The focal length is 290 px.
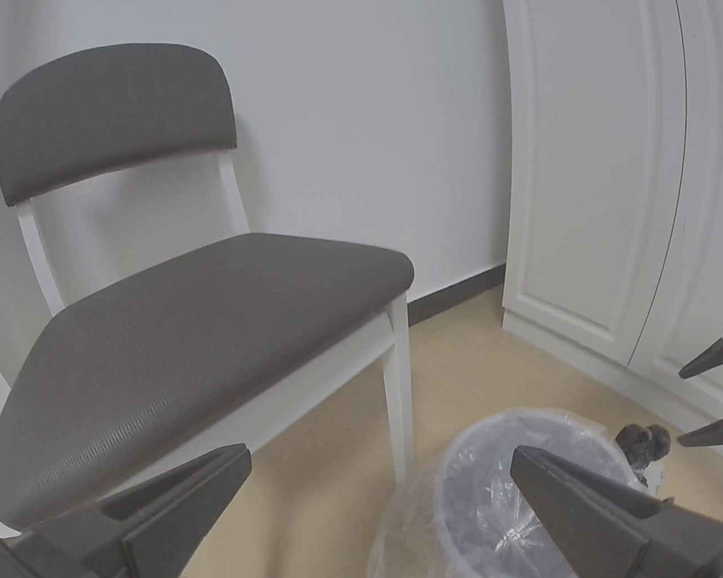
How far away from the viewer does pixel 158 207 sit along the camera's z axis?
505mm

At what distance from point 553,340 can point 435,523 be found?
67.9 centimetres

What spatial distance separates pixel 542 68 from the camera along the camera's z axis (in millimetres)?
483

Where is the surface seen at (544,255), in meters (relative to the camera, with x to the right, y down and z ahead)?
(0.463, -0.091, 0.652)

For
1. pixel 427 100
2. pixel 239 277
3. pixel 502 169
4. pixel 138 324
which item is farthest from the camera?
pixel 502 169

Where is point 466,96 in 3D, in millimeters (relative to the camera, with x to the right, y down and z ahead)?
(316, -604, 771)

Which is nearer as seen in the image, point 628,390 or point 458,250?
point 628,390

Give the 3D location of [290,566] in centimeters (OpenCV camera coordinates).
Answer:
(-12.3, 44.4, 33.9)

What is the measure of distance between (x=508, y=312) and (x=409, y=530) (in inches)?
29.72

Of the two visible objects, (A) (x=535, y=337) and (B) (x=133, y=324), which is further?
(A) (x=535, y=337)

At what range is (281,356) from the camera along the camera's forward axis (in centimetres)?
17.5

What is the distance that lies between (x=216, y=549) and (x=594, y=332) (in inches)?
36.55

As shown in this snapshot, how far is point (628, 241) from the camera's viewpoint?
1.476 feet

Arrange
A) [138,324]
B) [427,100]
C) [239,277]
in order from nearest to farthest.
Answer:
[138,324] < [239,277] < [427,100]

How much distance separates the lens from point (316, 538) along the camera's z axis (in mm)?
382

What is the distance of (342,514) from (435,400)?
0.340 m

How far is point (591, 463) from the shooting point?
0.761ft

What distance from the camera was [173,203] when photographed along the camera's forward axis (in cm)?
51.9

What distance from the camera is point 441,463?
0.910ft

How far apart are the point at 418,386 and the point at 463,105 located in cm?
83.7

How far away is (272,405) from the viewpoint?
0.656 ft

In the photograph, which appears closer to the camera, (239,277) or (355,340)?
(355,340)

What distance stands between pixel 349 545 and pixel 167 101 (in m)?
0.765
